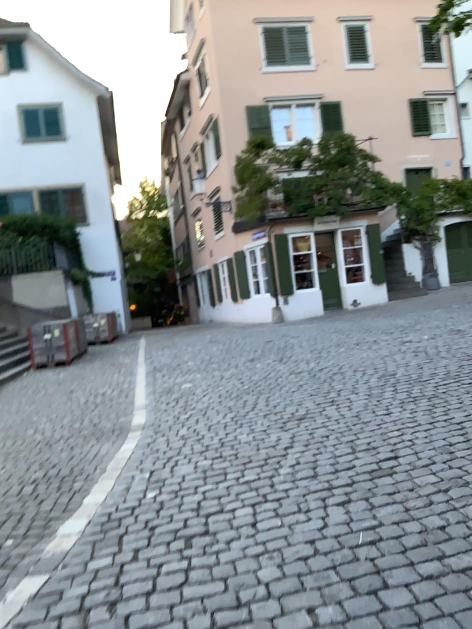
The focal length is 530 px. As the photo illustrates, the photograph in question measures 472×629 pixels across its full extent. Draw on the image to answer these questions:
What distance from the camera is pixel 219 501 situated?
10.9 ft

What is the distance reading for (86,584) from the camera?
2.55 metres

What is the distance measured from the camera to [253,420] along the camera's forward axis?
4.95 metres

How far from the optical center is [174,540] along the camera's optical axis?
114 inches

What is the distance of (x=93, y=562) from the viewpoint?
2.77 metres

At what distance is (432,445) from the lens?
147 inches

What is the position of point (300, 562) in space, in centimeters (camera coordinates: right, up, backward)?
(31, -120, -249)

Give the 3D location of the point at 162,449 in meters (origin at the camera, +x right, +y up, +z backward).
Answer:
(-0.62, -1.21, -4.50)

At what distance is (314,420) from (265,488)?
138 cm

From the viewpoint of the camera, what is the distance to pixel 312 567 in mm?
2439

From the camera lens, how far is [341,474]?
3473mm

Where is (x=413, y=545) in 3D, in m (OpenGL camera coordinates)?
(0.85, -1.14, -2.53)

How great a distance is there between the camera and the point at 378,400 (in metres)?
4.95

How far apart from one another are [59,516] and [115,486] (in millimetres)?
475
